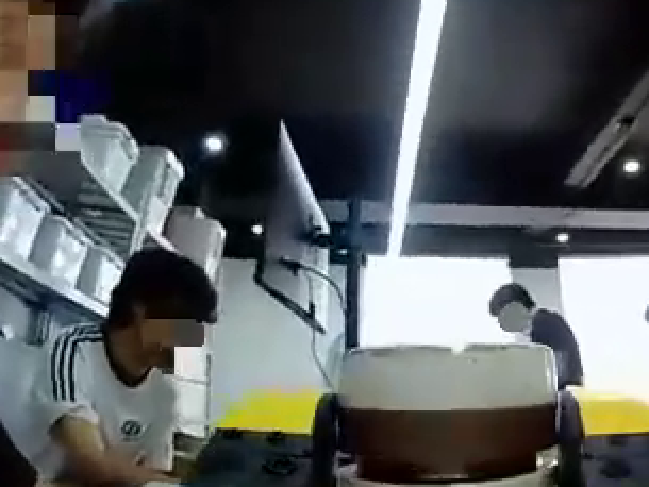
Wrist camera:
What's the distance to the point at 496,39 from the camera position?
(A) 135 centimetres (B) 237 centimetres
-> (B)
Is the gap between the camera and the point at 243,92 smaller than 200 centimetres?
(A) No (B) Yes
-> (A)
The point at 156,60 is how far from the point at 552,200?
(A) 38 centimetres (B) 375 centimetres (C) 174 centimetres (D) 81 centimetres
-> (B)
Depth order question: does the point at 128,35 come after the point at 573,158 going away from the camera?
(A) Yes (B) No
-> (B)
